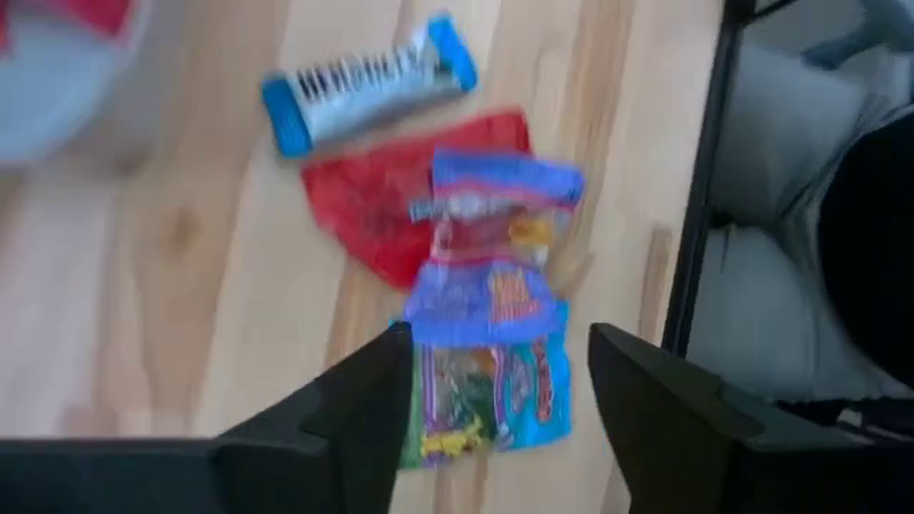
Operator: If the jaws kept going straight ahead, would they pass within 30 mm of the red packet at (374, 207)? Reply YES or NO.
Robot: NO
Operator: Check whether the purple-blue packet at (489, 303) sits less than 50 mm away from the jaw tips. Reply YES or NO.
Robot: NO
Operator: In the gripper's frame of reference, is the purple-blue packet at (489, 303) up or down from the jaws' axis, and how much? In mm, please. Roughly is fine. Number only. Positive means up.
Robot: -36
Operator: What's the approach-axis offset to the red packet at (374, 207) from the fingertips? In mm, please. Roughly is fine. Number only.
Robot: 100
